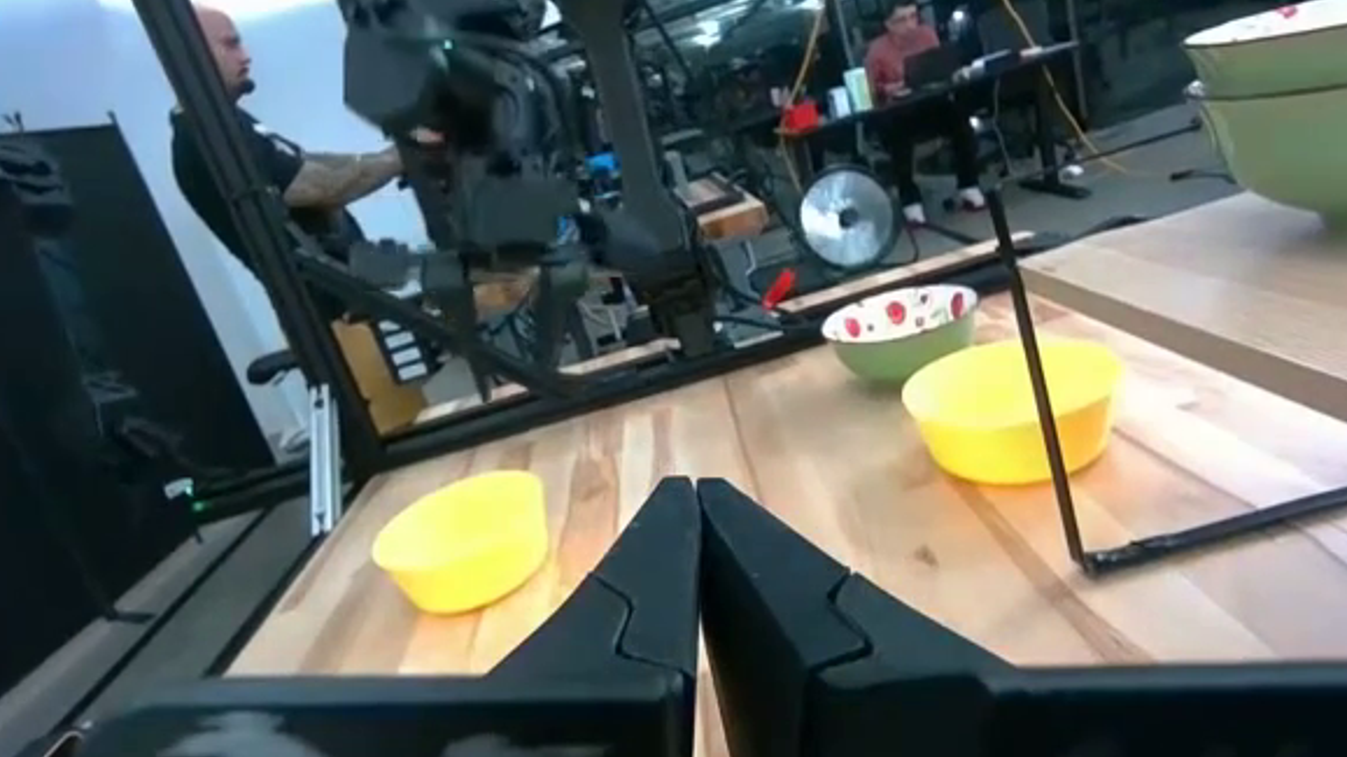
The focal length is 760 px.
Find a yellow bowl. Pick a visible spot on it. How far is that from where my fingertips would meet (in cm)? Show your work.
Where the fingertips would meet: pixel (710, 522), depth ≈ 10.9 cm
Yellow bowl: pixel (478, 548), depth ≈ 47.0 cm
Ahead = object depth − fingertip depth = 47.0 − 10.9 = 36.1 cm
Right of the fingertips ≈ -10.8 cm
Down from the fingertips ≈ 7.7 cm
Total distance = √(ahead² + right² + down²) = √(36.1² + (-10.8)² + 7.7²) = 38.5 cm
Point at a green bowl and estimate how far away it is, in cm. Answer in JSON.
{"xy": [1310, 45], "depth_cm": 20.3}
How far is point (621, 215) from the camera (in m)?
0.67
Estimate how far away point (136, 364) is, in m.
2.97
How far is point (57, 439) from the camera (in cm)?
271.4
